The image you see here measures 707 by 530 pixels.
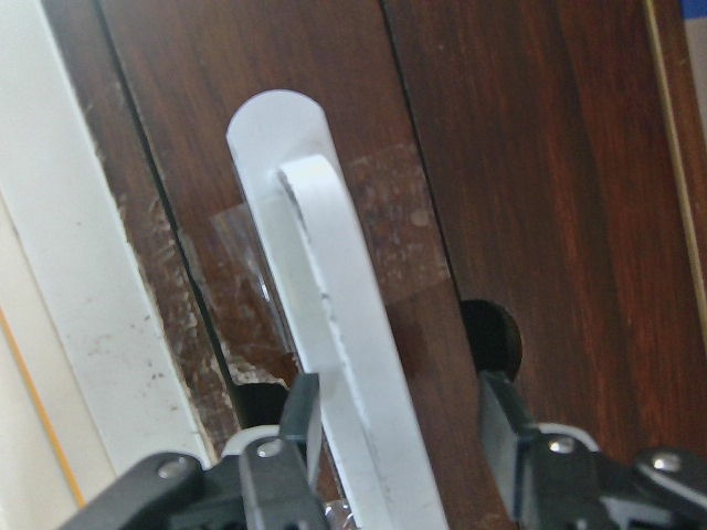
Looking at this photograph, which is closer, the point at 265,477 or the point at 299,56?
the point at 265,477

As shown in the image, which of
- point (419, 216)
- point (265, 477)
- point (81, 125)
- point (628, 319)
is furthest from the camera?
point (628, 319)

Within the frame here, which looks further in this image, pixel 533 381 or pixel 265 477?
pixel 533 381

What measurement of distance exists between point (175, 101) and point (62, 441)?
4.15 inches

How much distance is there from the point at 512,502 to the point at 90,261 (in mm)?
130

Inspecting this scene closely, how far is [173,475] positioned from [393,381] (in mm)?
58

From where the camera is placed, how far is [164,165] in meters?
0.148

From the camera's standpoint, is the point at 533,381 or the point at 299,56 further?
the point at 533,381

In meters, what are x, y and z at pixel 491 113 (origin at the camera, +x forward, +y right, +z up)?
(0.174, 0.043, 0.050)

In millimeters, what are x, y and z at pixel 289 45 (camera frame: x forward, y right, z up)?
(155, -22, 65)

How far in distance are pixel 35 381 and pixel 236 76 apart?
0.348 ft

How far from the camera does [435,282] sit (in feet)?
0.572

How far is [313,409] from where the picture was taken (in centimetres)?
13.0

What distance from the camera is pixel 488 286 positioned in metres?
0.180

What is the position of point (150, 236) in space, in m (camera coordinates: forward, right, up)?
(0.149, -0.061, 0.008)

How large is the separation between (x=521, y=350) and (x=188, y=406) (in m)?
0.115

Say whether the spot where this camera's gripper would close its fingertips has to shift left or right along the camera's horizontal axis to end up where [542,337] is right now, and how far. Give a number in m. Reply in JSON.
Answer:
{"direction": "right", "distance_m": 0.054}

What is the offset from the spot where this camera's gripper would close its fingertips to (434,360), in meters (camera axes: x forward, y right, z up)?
(0.018, 0.013, 0.005)

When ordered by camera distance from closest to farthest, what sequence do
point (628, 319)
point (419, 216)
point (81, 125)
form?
point (81, 125) → point (419, 216) → point (628, 319)

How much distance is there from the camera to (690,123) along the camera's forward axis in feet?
0.626

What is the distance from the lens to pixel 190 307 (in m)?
0.153

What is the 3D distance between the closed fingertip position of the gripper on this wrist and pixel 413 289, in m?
0.033

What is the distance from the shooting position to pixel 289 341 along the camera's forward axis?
161mm

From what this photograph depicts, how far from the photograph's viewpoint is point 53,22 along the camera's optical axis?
0.139 meters

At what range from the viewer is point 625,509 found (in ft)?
0.320

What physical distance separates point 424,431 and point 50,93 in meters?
0.155

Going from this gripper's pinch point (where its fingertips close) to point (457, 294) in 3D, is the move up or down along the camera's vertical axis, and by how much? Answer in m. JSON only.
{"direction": "up", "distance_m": 0.028}
